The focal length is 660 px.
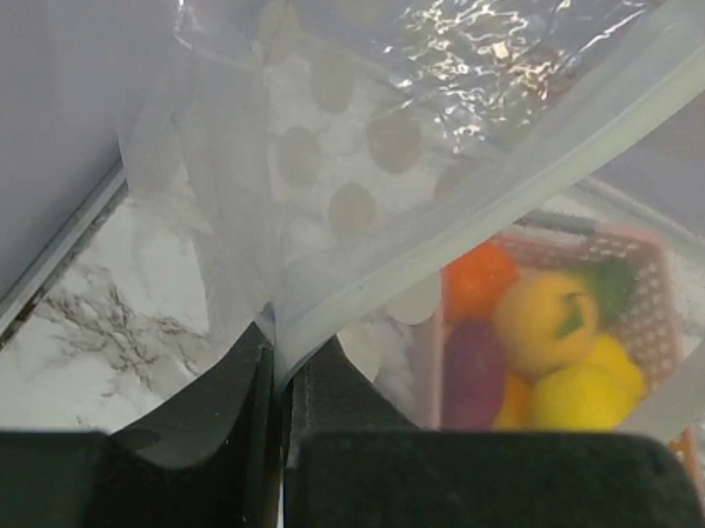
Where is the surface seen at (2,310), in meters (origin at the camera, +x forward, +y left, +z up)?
(0.540, 0.296, -0.039)

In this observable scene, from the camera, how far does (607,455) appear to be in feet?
0.11

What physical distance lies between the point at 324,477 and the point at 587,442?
0.01 m

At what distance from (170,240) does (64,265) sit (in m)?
0.09

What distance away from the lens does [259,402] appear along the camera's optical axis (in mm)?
91

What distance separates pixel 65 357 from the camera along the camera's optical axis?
52.1 centimetres

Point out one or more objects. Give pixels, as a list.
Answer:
- food (549, 327)
- clear zip-top bag (449, 77)

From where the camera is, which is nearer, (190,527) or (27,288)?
(190,527)

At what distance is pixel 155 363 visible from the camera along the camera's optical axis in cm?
53.4

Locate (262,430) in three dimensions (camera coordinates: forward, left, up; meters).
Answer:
(0.078, 0.011, -0.020)

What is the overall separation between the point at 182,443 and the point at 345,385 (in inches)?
1.15

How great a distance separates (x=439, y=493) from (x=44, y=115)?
50.4cm

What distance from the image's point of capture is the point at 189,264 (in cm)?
57.6

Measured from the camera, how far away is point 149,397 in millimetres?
523

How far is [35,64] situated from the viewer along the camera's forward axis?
0.42 m

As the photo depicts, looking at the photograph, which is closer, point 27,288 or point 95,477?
point 95,477

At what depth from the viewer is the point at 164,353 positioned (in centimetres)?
53.9
